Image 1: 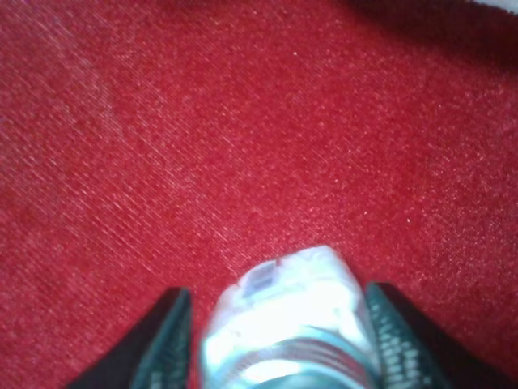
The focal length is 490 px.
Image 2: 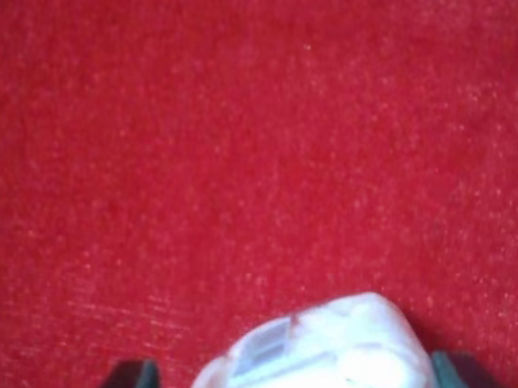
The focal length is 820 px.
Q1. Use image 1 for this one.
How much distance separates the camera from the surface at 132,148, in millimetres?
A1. Somewhere near 163 mm.

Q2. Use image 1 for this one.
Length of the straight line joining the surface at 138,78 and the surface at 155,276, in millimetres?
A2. My estimate is 65 mm.

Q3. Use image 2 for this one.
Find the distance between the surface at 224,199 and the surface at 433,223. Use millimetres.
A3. Around 42 mm.

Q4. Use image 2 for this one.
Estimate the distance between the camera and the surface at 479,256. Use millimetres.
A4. 165 mm.

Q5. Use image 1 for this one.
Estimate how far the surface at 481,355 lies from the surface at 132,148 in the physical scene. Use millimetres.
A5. It's about 134 mm.

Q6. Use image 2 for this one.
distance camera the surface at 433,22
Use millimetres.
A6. Maybe 167 mm.

